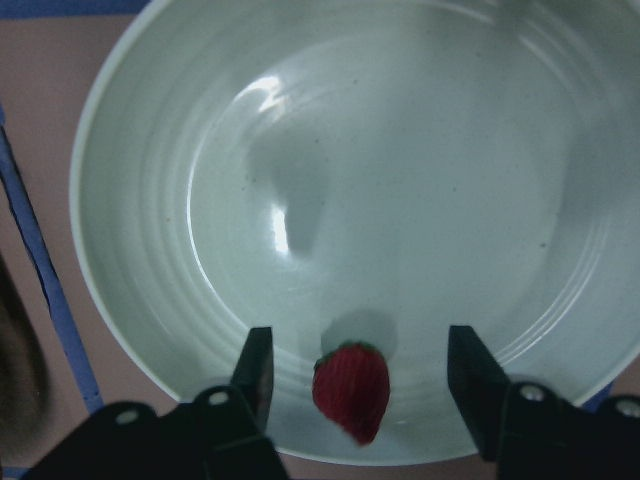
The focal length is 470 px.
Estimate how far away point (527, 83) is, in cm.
13.7
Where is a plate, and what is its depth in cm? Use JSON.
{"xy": [381, 172], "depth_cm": 15.7}
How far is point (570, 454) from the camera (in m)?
0.095
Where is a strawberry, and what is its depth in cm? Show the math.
Position in the image: (352, 375)
Opposite edges: (322, 358), (384, 411)
Size in the image = sqrt((384 - 322)^2 + (411 - 358)^2) = 82 px
Actual size: about 3.2 cm
Depth = focal length * actual size / size in the image = 470 * 3.2 / 82 = 18.3 cm
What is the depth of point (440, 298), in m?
0.182
